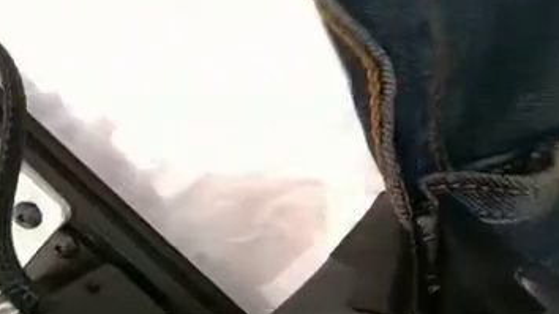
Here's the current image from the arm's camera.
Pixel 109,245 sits 196 mm from the camera.
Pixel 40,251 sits 190 mm from the camera.
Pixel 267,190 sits 191 mm from the camera.
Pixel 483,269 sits 68 mm from the camera.
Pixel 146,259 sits 199 mm from the camera.
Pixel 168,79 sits 188 mm from the camera.
